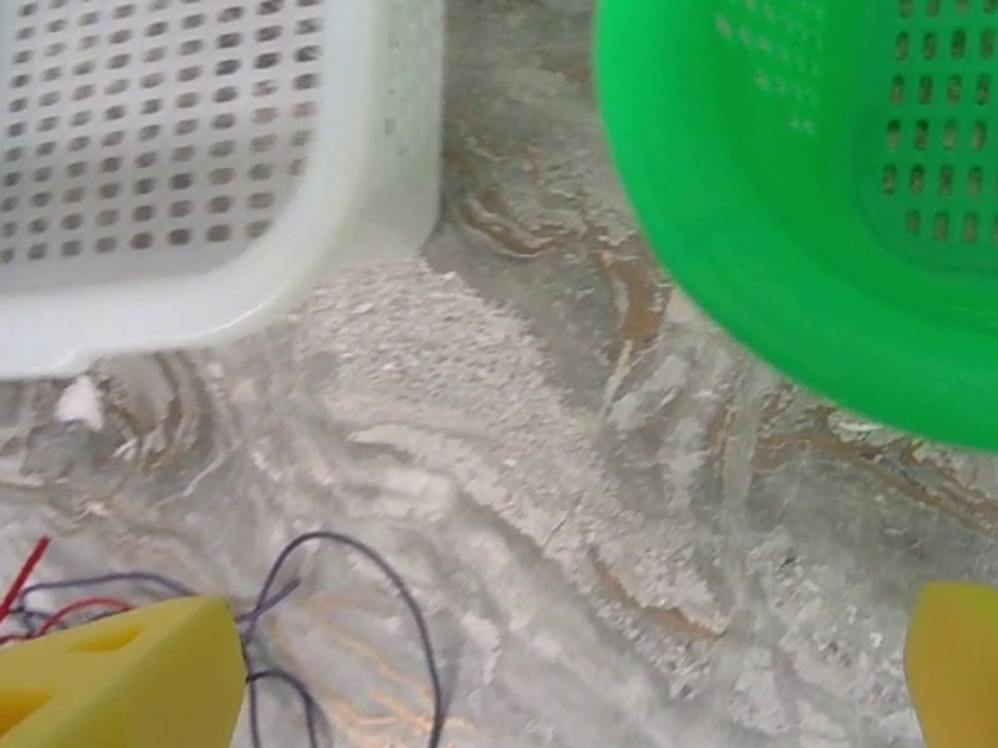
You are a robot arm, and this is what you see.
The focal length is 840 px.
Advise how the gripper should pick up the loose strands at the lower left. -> Pinch gently and avoid snagging them
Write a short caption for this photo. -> Gripper above a marbled surface with two baskets
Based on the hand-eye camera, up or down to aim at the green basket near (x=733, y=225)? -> up
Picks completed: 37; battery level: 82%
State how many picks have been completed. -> 37 picks have been completed.
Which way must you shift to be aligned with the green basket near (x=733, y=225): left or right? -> right
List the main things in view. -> White basket, green basket, red and dark strands, yellow gripper fingers
